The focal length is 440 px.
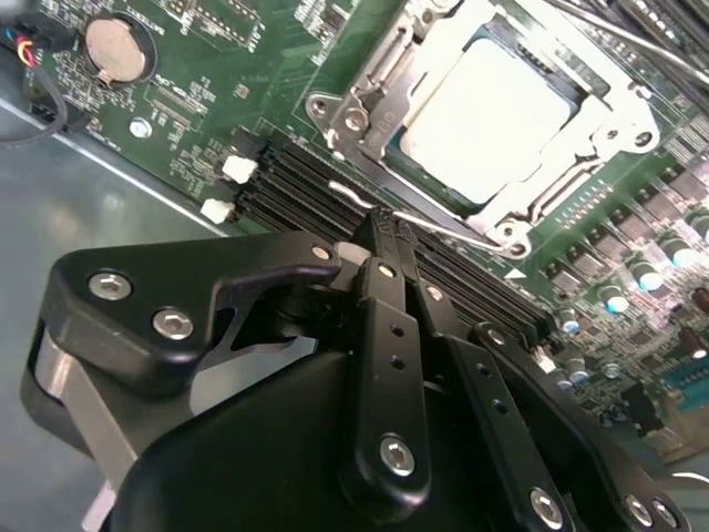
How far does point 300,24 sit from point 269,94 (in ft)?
0.082

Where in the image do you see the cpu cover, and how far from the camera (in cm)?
(604, 133), 14.0 cm

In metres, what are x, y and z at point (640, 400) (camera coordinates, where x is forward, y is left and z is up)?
(0.202, -0.134, -0.064)

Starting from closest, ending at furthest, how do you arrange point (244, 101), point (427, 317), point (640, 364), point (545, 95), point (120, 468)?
1. point (120, 468)
2. point (427, 317)
3. point (545, 95)
4. point (244, 101)
5. point (640, 364)

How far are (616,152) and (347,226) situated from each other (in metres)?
0.099

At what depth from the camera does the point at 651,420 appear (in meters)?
0.193

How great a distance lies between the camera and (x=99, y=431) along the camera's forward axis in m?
0.065

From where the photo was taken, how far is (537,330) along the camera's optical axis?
189 mm

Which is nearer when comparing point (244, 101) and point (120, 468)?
point (120, 468)

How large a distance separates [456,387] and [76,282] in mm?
71

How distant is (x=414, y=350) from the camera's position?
89mm

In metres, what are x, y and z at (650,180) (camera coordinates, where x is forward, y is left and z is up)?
(0.152, -0.105, 0.029)

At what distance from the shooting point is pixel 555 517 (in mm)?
64

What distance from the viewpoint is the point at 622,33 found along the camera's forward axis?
5.02 inches

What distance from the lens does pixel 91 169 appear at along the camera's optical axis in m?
0.163

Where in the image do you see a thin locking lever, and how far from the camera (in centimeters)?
(443, 228), 17.2 centimeters

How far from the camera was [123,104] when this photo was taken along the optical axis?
0.161 metres

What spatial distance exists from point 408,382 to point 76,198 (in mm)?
137
